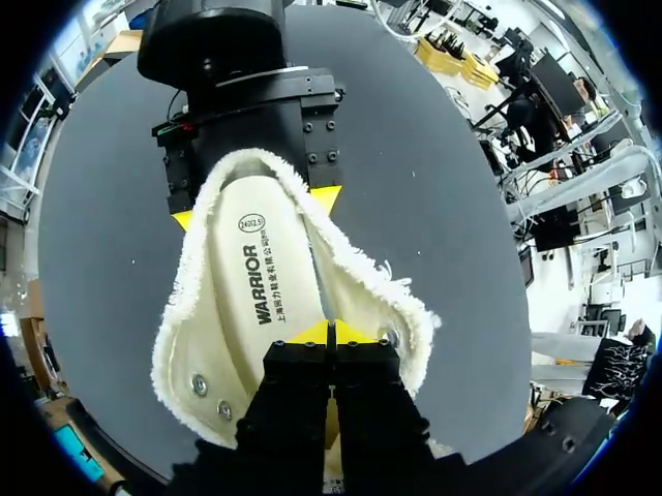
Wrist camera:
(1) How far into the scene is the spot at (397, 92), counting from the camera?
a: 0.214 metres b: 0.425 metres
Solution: a: 0.214 metres
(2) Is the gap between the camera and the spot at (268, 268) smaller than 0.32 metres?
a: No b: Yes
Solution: b: Yes
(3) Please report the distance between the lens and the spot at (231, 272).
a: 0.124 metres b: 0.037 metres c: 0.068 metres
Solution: a: 0.124 metres
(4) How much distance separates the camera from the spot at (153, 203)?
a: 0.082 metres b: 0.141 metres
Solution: b: 0.141 metres
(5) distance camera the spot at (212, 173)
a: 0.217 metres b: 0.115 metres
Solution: b: 0.115 metres
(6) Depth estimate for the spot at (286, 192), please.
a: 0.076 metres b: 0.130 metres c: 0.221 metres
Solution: b: 0.130 metres
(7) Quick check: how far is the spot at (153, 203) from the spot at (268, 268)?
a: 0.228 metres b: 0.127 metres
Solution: b: 0.127 metres
